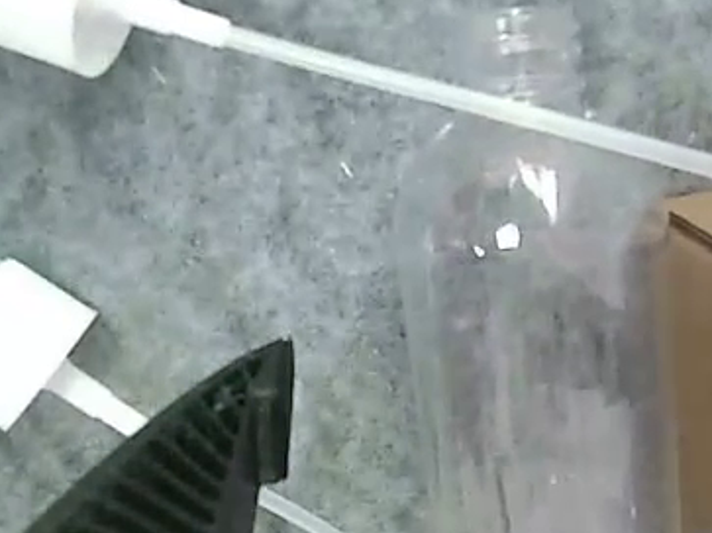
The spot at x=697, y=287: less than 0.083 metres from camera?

Nope.

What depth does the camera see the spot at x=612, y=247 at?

From the look of it, the spot at x=612, y=247 is 0.157 metres from the camera.

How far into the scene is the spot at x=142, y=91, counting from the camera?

The spot at x=142, y=91 is at a depth of 0.145 metres.

